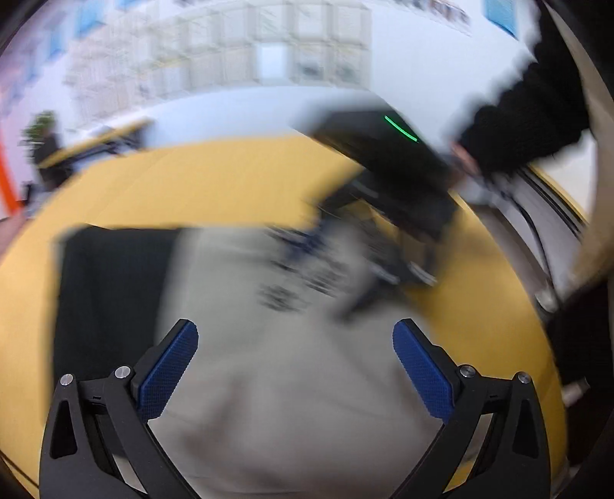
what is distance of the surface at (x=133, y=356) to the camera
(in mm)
Approximately 174 millimeters.
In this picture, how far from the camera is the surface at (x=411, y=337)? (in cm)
Approximately 9 centimeters.
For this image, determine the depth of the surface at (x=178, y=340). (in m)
Approximately 0.09 meters.
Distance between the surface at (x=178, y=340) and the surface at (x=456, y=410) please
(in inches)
Approximately 4 inches.
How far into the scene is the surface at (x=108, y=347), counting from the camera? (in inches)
Approximately 7 inches.
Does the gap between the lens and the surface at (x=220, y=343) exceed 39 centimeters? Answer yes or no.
No.
